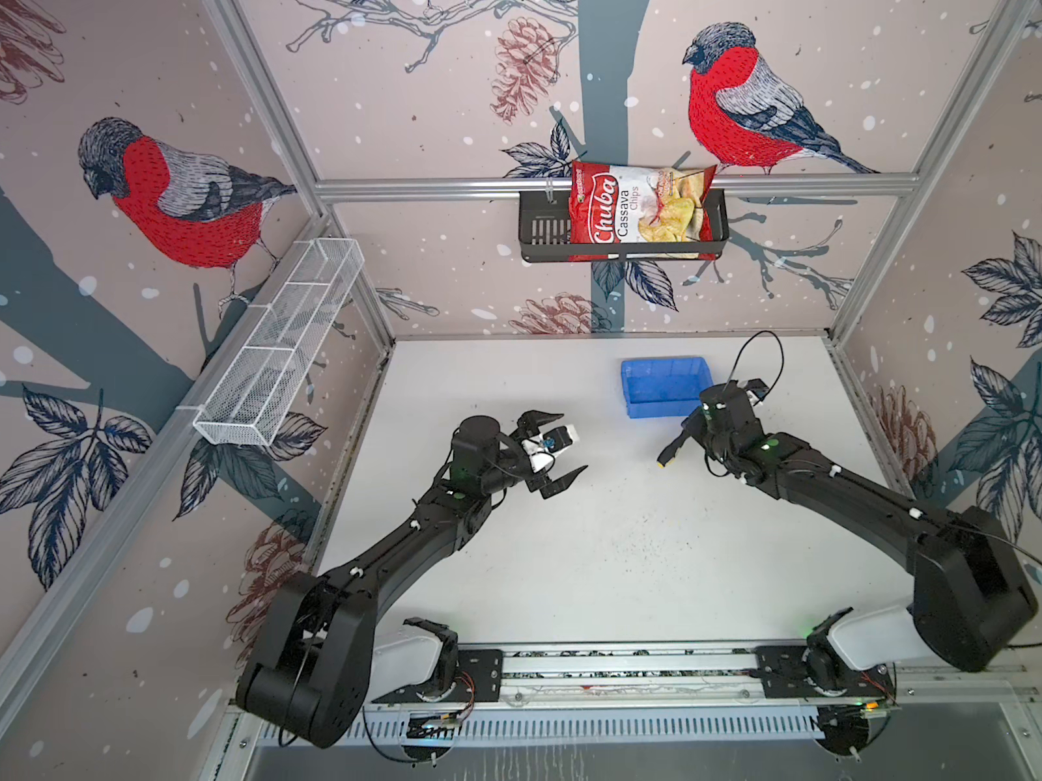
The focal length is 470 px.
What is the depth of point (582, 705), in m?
0.72
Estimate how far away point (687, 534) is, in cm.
90.0
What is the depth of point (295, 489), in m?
0.90
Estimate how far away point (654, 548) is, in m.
0.88
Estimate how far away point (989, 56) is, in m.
0.77
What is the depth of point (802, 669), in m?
0.74
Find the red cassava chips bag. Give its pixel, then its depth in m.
(611, 203), 0.891 m
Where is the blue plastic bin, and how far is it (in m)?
(654, 388), 1.110 m
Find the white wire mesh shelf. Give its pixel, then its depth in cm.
(258, 391), 72.6 cm
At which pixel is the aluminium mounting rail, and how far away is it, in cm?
(538, 676), 75.9 cm
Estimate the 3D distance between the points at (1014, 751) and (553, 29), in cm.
131.9
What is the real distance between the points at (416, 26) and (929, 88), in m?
0.88
